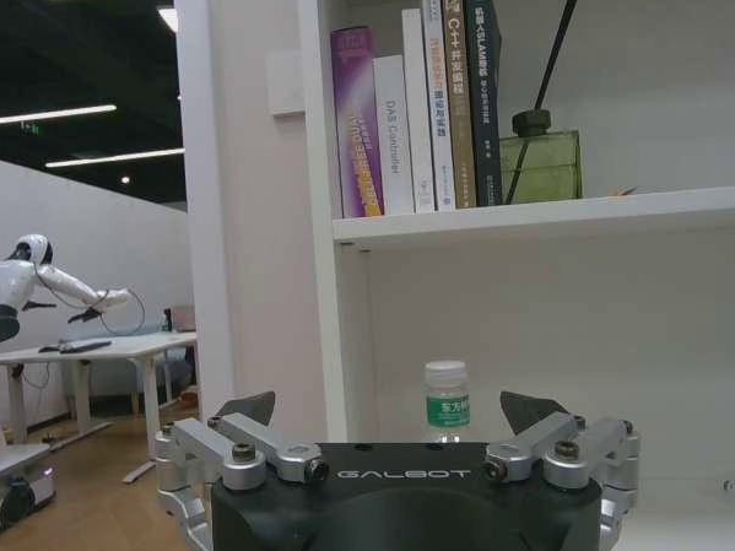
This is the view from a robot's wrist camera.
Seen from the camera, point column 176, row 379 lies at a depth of 426.4 centimetres.
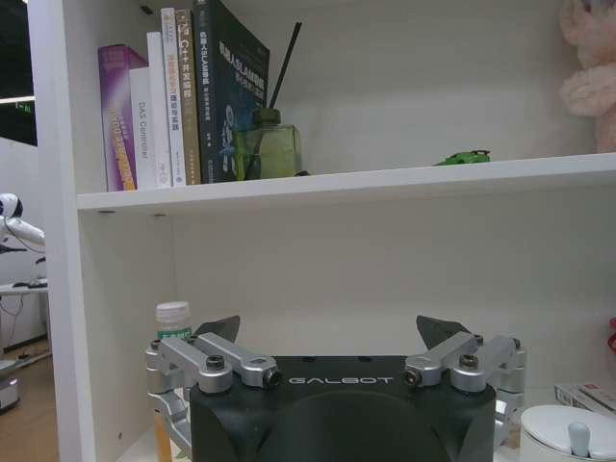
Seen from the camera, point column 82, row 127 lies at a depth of 46.8 centimetres.
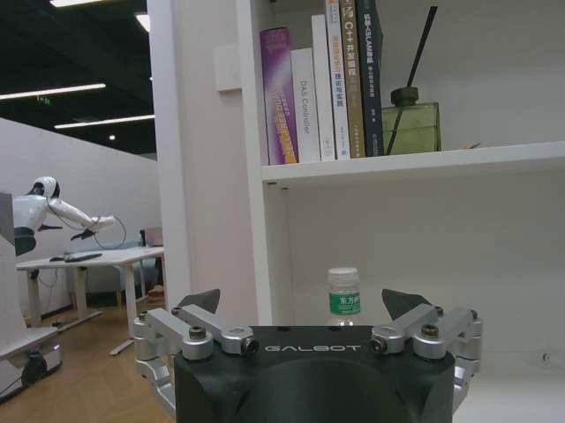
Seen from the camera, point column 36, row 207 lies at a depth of 238.9 centimetres.
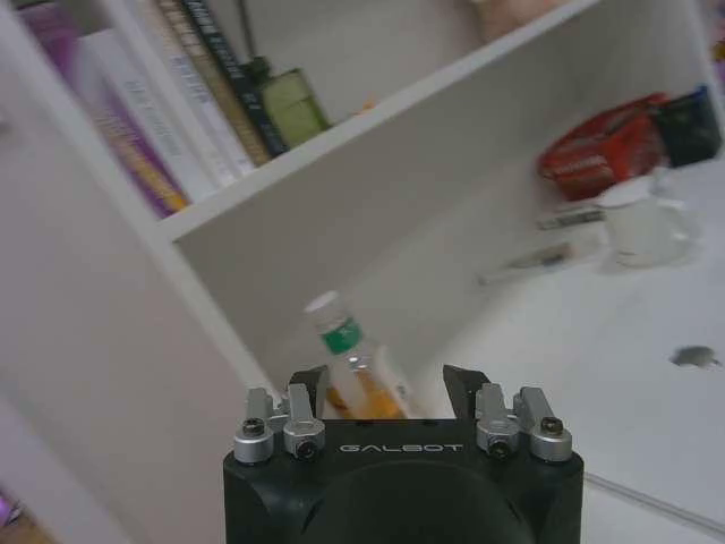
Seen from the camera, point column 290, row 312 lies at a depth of 63.8 centimetres.
